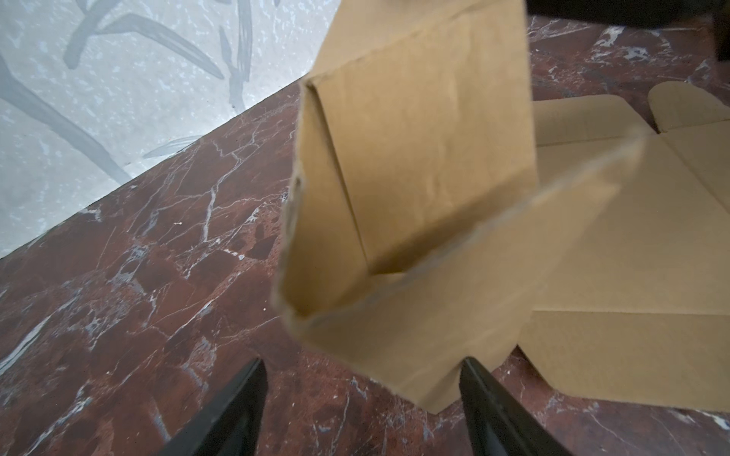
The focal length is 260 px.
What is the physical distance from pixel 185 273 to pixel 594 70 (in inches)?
18.42

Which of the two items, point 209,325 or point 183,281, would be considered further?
point 183,281

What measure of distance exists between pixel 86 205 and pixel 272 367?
1.419ft

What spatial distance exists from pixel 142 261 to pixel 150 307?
0.065m

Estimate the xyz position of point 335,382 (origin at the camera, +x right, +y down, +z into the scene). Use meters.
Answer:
(-0.018, 0.093, 0.164)

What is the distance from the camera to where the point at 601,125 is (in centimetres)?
23.2

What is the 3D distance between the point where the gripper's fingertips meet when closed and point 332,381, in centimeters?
8.4

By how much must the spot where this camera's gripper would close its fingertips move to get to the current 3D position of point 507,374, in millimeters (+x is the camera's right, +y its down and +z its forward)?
(83, 28, 52)

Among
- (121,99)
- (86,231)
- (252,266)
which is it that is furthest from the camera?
(121,99)

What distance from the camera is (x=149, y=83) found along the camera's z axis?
36.3cm

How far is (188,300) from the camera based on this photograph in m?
0.227

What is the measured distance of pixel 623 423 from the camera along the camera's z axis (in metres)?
0.125

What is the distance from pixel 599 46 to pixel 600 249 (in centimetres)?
27.2

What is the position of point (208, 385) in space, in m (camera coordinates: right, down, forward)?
(-0.110, 0.105, 0.181)

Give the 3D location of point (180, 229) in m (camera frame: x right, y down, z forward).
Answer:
(-0.204, 0.003, 0.285)

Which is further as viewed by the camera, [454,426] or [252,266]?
[252,266]

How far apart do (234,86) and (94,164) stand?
227 mm

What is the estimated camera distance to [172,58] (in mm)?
365

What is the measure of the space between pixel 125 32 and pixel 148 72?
4.3 centimetres

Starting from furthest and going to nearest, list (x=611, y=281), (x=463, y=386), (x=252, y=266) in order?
(x=252, y=266) → (x=611, y=281) → (x=463, y=386)

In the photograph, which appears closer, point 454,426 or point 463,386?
point 463,386

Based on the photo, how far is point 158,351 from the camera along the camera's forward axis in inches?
8.08

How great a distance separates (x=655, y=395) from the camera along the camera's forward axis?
128mm

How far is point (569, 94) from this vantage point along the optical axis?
0.873 ft

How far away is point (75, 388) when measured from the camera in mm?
204

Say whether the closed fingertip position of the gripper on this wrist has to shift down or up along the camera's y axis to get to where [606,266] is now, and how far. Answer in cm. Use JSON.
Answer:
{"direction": "up", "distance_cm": 2.7}

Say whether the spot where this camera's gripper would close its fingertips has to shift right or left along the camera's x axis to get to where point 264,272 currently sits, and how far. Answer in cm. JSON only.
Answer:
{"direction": "left", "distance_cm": 8.7}
